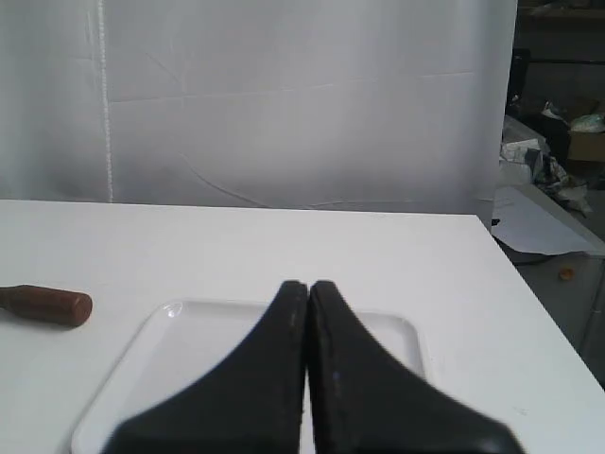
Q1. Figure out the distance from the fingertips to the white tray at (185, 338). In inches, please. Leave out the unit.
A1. 13.7

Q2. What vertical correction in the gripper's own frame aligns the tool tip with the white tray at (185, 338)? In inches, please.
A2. down 7.6

